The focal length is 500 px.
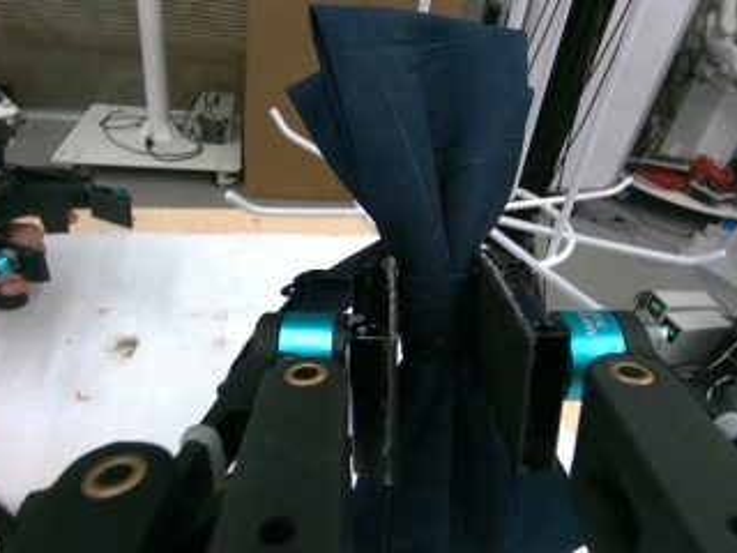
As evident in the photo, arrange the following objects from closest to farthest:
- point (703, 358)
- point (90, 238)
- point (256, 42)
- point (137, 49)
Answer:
point (90, 238) → point (703, 358) → point (256, 42) → point (137, 49)

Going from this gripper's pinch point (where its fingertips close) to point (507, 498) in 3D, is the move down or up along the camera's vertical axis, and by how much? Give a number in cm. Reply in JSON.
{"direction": "down", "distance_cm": 3.4}

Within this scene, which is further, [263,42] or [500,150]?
[263,42]

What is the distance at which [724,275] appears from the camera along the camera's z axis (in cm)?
215.1

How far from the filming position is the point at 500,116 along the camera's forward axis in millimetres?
92

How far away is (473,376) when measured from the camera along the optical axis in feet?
0.308

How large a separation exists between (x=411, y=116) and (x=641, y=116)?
259.9 centimetres

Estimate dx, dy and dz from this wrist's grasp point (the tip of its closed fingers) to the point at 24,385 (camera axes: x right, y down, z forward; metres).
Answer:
(-0.260, 0.072, 0.254)

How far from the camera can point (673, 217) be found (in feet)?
8.457

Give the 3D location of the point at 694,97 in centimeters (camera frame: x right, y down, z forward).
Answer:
(171.0, -93.8, 255.0)

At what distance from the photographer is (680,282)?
2051 mm

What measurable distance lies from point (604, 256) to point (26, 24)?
8.963 feet

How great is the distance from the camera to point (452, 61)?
0.092 metres

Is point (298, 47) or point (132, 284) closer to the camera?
point (132, 284)

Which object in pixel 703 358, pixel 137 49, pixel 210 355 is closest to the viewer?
pixel 210 355

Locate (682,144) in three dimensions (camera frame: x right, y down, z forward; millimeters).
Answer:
(1700, -718, 2634)

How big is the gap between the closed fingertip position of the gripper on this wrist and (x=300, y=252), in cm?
46.1

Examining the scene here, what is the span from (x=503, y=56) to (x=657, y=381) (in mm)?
62

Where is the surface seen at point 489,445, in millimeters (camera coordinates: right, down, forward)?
(23, 32, 94)

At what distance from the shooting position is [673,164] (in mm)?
2532

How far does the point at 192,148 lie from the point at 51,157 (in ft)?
1.844

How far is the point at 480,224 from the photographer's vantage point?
93 millimetres

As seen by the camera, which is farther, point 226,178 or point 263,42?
point 226,178

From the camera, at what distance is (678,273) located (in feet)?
6.972

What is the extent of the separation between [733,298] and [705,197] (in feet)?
2.244

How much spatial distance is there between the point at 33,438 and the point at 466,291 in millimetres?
352

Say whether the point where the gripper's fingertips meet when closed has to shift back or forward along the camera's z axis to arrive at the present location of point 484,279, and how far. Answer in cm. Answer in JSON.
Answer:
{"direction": "back", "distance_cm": 2.1}
